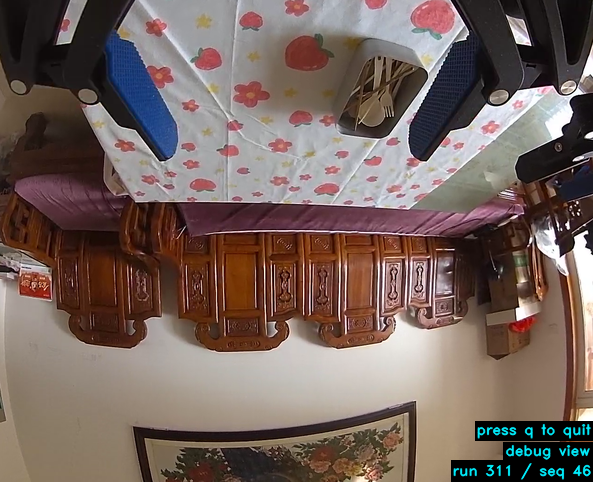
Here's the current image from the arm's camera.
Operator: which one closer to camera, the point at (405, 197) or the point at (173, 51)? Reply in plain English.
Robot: For the point at (405, 197) versus the point at (173, 51), closer to the camera is the point at (173, 51).
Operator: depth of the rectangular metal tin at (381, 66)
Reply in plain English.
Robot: The z-distance from the camera to the rectangular metal tin at (381, 66) is 40.9 centimeters.
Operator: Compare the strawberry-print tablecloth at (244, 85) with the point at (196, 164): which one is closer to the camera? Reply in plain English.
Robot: Checking the strawberry-print tablecloth at (244, 85) against the point at (196, 164), the one with less depth is the strawberry-print tablecloth at (244, 85).
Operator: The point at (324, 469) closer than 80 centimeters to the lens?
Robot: no
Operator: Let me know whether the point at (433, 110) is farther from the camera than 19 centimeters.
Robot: no
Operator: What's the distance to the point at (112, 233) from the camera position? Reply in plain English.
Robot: From where the picture was taken, the point at (112, 233) is about 135.3 centimeters away.
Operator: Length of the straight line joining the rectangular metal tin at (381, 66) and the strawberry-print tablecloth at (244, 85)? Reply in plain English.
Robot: The estimated distance from the strawberry-print tablecloth at (244, 85) to the rectangular metal tin at (381, 66) is 24.7 centimeters.
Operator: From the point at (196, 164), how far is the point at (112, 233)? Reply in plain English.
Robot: Taking depth into account, the point at (196, 164) and the point at (112, 233) are 101.3 centimeters apart.
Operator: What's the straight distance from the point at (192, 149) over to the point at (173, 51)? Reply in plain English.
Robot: In the real scene, the point at (192, 149) and the point at (173, 51) are separated by 28.9 centimeters, point to point.
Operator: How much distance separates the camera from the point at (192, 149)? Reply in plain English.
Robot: Relative to the camera, the point at (192, 149) sits at a depth of 63.5 centimeters.
